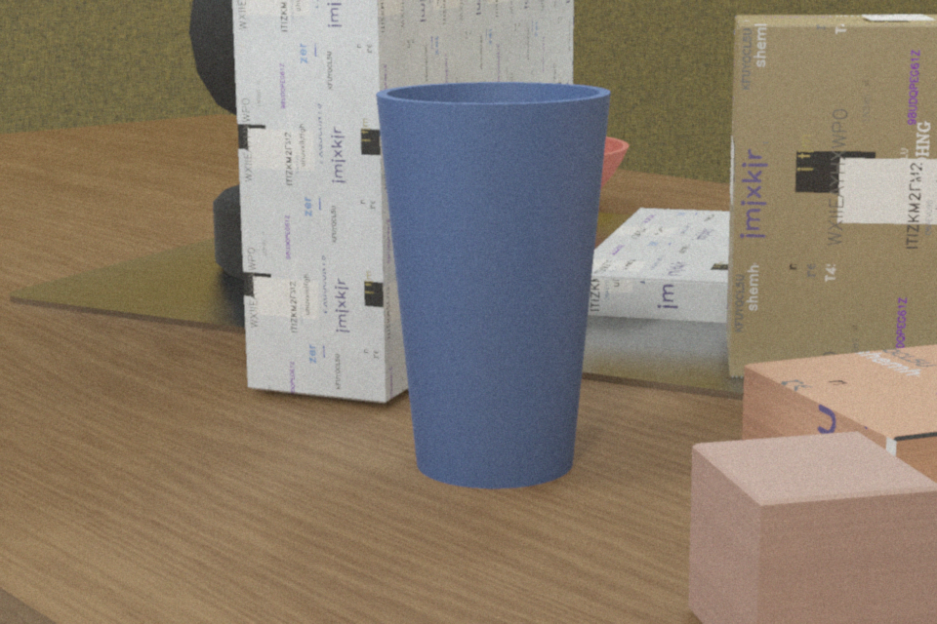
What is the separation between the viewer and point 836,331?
1.869ft

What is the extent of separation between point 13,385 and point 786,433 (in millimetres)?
277

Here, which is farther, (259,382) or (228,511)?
(259,382)

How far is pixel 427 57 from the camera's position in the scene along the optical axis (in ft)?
1.84

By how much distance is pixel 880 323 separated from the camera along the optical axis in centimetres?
56.7

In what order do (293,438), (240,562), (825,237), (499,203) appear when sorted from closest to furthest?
(240,562) → (499,203) → (293,438) → (825,237)

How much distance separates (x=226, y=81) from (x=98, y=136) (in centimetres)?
59.2

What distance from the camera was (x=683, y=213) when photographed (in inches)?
32.23

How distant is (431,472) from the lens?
0.48m

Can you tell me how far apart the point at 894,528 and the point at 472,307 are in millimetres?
149

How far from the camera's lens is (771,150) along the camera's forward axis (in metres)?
0.56

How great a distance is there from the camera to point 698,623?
381mm

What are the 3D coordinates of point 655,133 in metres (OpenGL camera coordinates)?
(0.407, 0.390, -3.589)

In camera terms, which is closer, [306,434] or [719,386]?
[306,434]

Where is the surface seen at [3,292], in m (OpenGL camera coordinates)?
(-0.209, 0.009, -0.741)

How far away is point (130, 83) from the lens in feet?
10.36

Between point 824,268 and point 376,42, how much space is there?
0.17m
